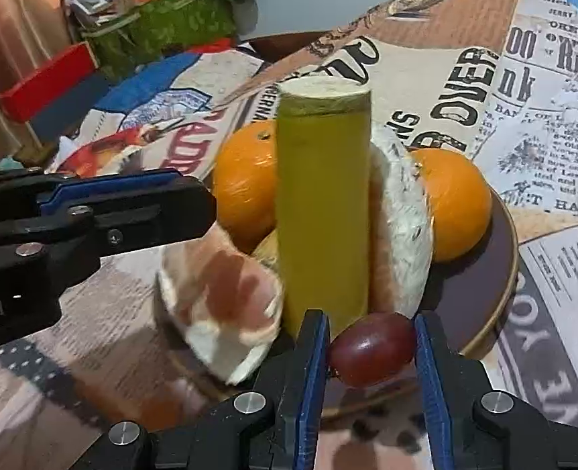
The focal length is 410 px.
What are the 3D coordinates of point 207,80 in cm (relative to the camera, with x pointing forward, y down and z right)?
(93.3, -36.0, -20.4)

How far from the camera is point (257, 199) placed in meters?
0.199

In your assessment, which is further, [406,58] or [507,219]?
[406,58]

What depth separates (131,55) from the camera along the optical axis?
1455 mm

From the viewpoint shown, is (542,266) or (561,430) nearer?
(561,430)

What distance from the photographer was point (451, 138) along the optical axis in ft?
0.970

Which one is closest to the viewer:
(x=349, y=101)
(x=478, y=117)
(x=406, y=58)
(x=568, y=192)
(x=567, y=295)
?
(x=349, y=101)

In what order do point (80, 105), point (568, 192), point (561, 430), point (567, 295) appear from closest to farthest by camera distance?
point (561, 430) < point (567, 295) < point (568, 192) < point (80, 105)

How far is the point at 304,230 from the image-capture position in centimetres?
15.4

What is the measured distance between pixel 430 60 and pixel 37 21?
1.751 m

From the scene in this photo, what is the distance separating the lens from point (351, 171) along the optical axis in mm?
144

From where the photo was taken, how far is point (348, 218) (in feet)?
0.493

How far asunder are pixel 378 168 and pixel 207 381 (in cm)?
11.6

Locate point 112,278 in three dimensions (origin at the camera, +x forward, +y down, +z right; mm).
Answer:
(261, 29, -119)

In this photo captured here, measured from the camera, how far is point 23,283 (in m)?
0.072

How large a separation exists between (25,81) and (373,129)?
109.4 centimetres

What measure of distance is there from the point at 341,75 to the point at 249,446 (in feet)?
1.256

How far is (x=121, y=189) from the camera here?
5.78 inches

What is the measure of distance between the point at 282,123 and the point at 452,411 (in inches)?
4.25

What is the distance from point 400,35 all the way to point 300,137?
36.0cm

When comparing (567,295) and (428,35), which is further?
(428,35)

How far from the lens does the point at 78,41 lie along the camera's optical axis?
5.106 ft

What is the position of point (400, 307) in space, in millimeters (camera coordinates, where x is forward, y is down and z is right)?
(165, 30, 45)
